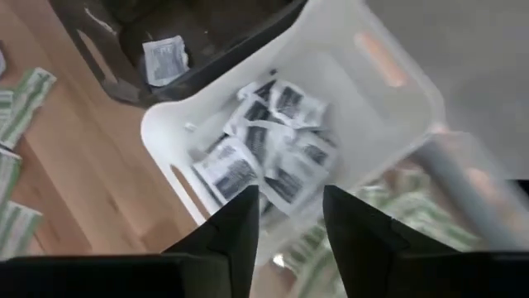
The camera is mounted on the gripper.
[request] to avoid bumping into the dark bin near <225, 28>, should the gripper go left or right?
[reply] Right.
[request] The green-and-white bandage packet near <30, 92>: which way does the thin white packet near <166, 56> have to move to get there, right or left?
[reply] Left.
[request] From the camera's viewpoint, is the white bin near <336, 55> to the left of the gripper? Write 1 for yes and 0 for no.
[reply] 0
